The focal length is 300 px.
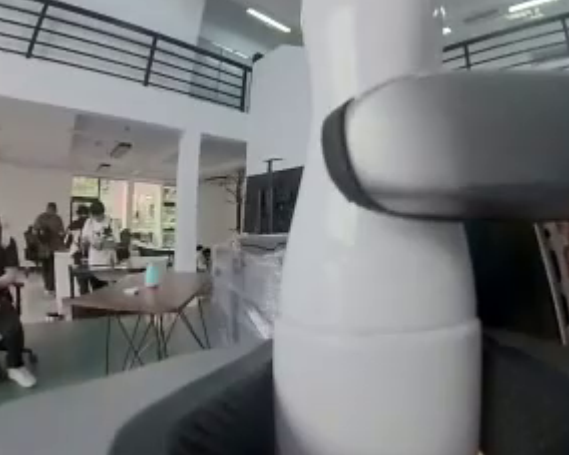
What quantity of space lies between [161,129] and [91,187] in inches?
268.12

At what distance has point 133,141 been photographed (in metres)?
5.827

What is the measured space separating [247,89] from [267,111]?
1.214 metres

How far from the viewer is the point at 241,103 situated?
593.7 cm

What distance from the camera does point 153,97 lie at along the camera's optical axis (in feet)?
15.305

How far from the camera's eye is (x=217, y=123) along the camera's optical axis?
5.367m

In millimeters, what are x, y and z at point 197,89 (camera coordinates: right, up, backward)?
(-1765, 2568, -5532)

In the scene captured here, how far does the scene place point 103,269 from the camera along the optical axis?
4543 millimetres

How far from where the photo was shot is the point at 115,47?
170.96 inches

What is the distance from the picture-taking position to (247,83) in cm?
591.9

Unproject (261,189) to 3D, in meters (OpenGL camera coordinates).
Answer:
(-0.329, 0.525, -4.287)

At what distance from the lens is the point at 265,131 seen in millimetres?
5187

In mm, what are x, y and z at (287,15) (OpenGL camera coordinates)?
(-170, 4993, -6222)

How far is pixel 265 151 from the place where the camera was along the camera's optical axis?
5159 millimetres
